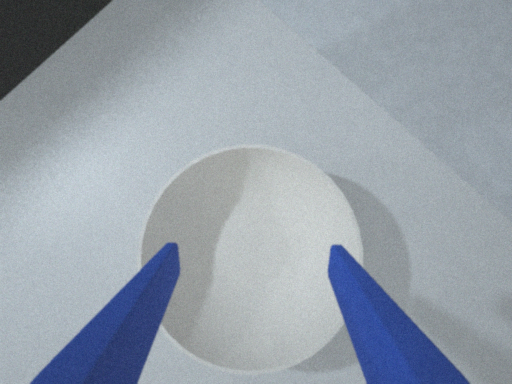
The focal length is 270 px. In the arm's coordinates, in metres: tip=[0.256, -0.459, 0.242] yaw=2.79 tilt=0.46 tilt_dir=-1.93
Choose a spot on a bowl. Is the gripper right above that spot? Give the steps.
Bowl: pixel (251, 257)
Going straight down, the gripper lands at: (253, 237)
Error right in the picture ~ -0.002 m
Error up in the picture ~ -0.019 m
Picture right, in the arm's axes = (cos(yaw), sin(yaw)) = (cos(2.79), sin(2.79)) = (-0.939, 0.344)
Picture up, in the arm's axes = (-sin(yaw), cos(yaw)) = (-0.344, -0.939)
Move = error right * picture right + error up * picture up = -0.002 * (-0.939, 0.344) + (-0.019) * (-0.344, -0.939) = (0.008, 0.017) m
New position = tip + move = (0.256, -0.459) + (0.008, 0.017) = (0.264, -0.442) m
Distance to move = sqrt(0.008**2 + 0.017**2) = 0.019 m
Lined up (within 0.02 m)? 0.019 < 0.02, so yes
